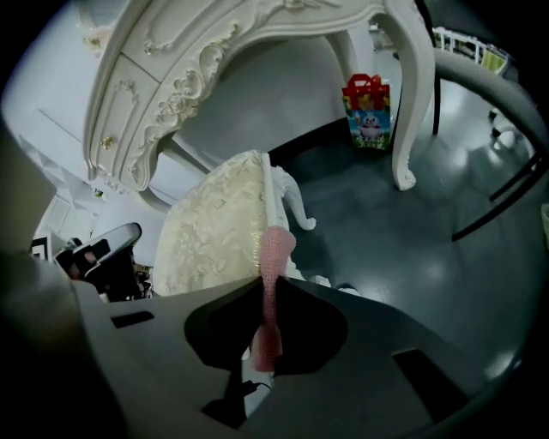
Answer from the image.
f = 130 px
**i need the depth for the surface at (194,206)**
Close to 21.0 centimeters.

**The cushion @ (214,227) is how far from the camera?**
About 15.4 centimeters from the camera.

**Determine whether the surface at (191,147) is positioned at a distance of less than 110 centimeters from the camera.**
Yes

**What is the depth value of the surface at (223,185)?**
18.2 centimeters or so.

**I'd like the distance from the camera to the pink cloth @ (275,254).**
Depth: 10.4 centimeters.

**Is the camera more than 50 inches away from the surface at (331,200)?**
No

